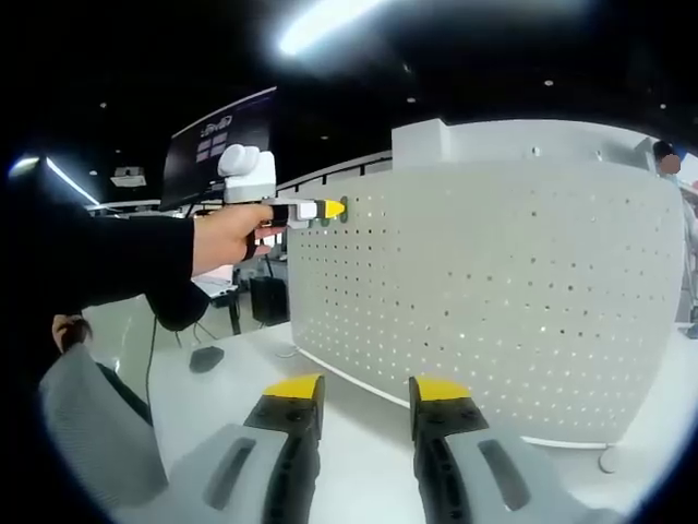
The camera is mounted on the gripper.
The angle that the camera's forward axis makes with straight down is 84°.
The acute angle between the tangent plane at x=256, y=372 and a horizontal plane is 0°.
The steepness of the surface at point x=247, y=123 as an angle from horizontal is 89°.
